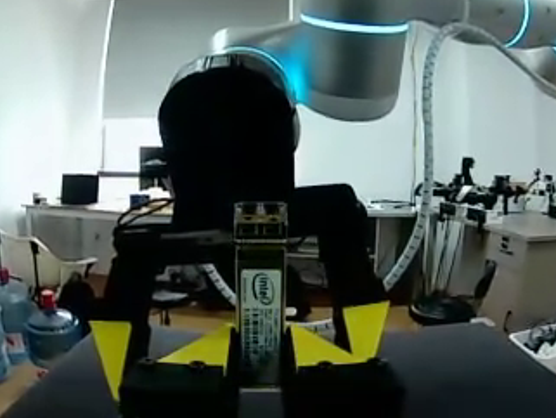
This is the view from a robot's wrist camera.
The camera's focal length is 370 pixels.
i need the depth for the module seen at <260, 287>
The depth is 11cm.

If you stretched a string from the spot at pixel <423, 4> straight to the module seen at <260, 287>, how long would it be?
Close to 29cm.

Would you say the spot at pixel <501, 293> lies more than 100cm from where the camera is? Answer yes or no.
Yes

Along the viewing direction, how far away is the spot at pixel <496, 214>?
Estimated at 187cm.

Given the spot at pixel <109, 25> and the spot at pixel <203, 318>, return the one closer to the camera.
Pretty sure it's the spot at pixel <203, 318>.

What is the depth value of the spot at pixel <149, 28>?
Approximately 276cm.

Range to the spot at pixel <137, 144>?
Somewhere near 288cm.

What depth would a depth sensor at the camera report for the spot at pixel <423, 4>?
Close to 26cm.

